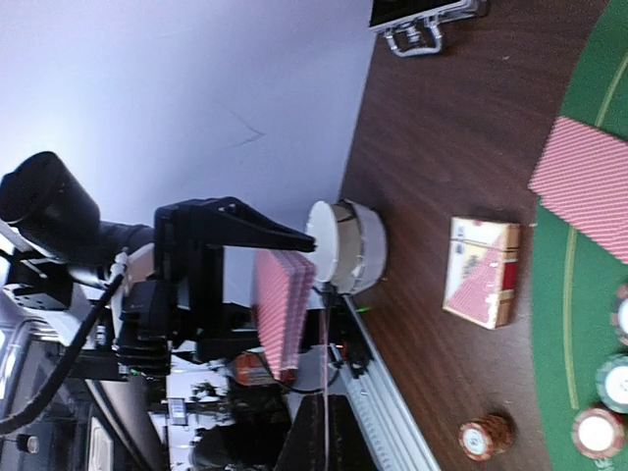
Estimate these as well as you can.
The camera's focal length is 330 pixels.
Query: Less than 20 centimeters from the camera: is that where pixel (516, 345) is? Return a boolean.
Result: false
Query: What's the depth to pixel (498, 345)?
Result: 26.0 centimeters or so.
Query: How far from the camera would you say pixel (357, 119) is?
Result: Somewhere near 52.7 centimeters.
